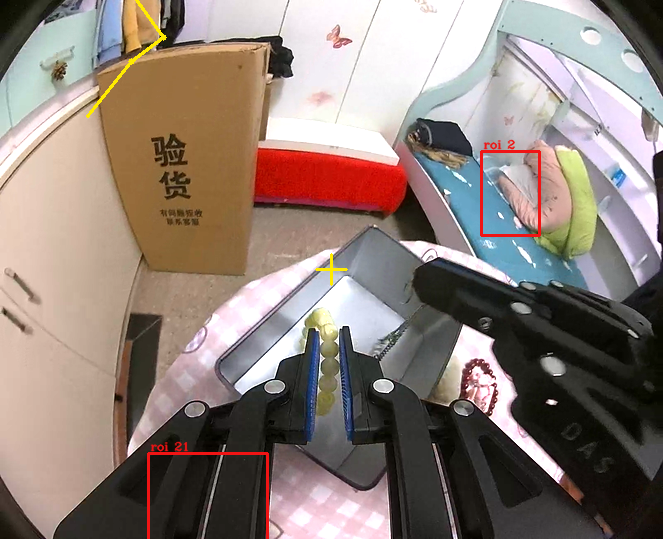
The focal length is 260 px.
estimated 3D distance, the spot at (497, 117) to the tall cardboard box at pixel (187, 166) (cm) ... 179
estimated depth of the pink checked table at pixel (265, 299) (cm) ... 20
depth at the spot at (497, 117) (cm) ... 117
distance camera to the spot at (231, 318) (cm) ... 19
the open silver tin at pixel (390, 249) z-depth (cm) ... 18
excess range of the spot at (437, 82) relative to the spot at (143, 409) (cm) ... 40
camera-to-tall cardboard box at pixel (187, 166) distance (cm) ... 59
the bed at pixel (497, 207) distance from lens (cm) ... 109
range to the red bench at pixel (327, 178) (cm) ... 113
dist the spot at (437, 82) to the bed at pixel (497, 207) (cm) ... 77
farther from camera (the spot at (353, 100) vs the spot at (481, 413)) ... spot at (353, 100)
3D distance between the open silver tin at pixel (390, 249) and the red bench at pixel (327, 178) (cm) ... 104
